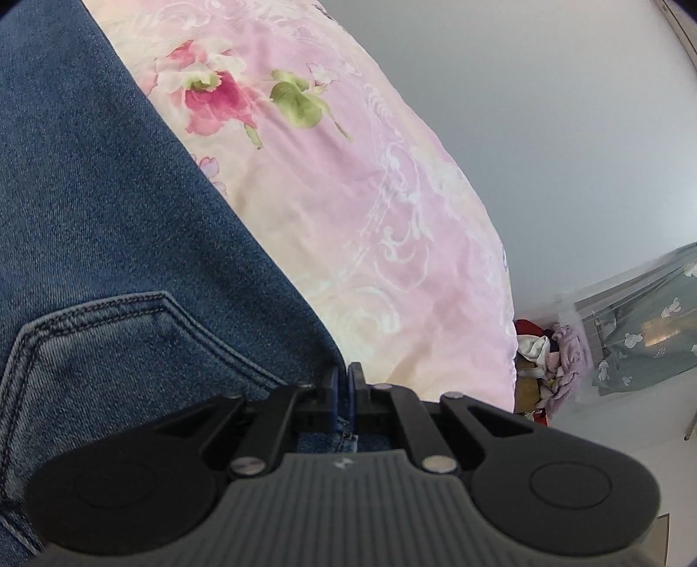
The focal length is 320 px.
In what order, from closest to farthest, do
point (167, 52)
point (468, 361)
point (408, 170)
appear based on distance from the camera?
1. point (167, 52)
2. point (468, 361)
3. point (408, 170)

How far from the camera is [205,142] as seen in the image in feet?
0.619

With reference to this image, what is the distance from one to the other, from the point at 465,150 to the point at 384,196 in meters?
1.252

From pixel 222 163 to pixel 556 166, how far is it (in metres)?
1.492

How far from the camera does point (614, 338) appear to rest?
142.5cm

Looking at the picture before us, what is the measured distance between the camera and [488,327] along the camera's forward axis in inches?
13.41

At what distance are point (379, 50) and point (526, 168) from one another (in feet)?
2.795

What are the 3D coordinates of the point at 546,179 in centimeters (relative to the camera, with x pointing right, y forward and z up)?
(92.0, 121.3, 51.6)

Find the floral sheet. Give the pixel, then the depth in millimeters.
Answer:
[340, 196], 259 millimeters

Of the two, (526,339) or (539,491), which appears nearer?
(539,491)

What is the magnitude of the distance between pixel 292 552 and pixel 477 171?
1559mm

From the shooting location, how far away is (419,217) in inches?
12.86

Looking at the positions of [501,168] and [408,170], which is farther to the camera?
[501,168]

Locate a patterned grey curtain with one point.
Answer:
(645,323)

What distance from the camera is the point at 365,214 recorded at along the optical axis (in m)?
0.273

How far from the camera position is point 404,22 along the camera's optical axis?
3.414 feet

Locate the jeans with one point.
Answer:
[109, 210]

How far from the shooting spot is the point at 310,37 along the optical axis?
13.07 inches

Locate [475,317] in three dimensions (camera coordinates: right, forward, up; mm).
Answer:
(138, 326, -26)

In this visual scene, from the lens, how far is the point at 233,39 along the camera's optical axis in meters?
0.239

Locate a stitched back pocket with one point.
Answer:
[131,332]
